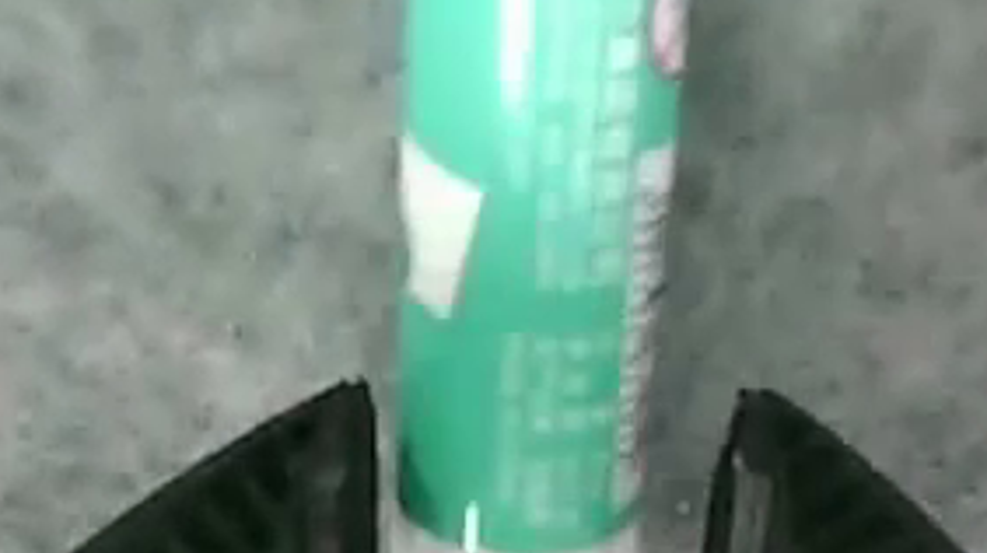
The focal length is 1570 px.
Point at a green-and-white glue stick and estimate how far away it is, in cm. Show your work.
Pixel: (544, 89)
Opposite edges: (400, 96), (676, 109)
Size in pixels = √((676 − 400)² + (109 − 96)²) = 276 px
Physical size ≈ 1.9 cm
Distance from the camera = focal length × physical size / size in pixels = 1570 × 1.9 / 276 = 10.8 cm
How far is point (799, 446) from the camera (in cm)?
12.1
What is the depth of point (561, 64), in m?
0.10
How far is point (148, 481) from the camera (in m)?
0.13
